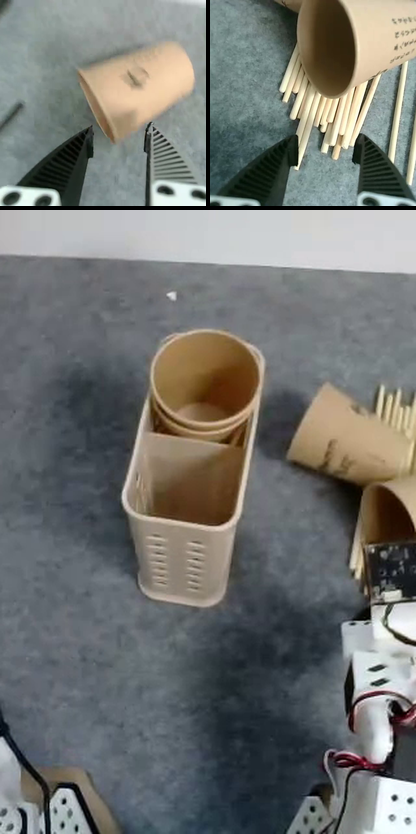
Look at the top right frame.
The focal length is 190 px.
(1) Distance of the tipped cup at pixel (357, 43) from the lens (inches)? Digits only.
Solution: 4.3
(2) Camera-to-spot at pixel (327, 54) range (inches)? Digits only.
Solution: 7.1
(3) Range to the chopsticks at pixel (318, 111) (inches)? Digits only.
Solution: 6.6
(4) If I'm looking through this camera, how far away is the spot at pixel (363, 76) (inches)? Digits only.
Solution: 5.1
